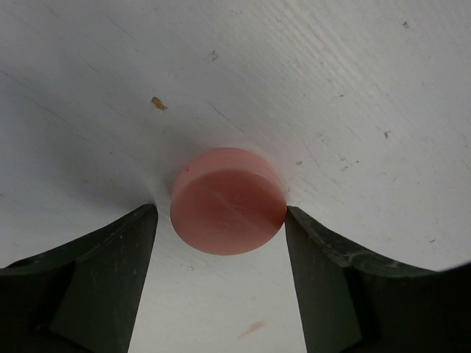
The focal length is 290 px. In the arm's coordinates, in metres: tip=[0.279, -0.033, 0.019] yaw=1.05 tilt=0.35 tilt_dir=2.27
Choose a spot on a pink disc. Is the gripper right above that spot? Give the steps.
Pink disc: at (228, 209)
Going straight down, the gripper lands at: (219, 211)
Gap right in the picture ≈ 0.003 m
Gap up in the picture ≈ 0.010 m
Picture right, in the arm's axes = (cos(yaw), sin(yaw)) = (cos(1.05), sin(1.05)) = (0.498, 0.867)
Picture up, in the arm's axes = (-sin(yaw), cos(yaw)) = (-0.867, 0.498)
Move = gap right × picture right + gap up × picture up = 0.003 × (0.498, 0.867) + 0.010 × (-0.867, 0.498) = (-0.007, 0.008) m
Goal = tip + move = (0.279, -0.033) + (-0.007, 0.008) = (0.272, -0.025) m
Length of the move = √((-0.007)² + 0.008²) = 0.011 m
Lined up (within 0.02 m)? 0.011 < 0.02, so yes
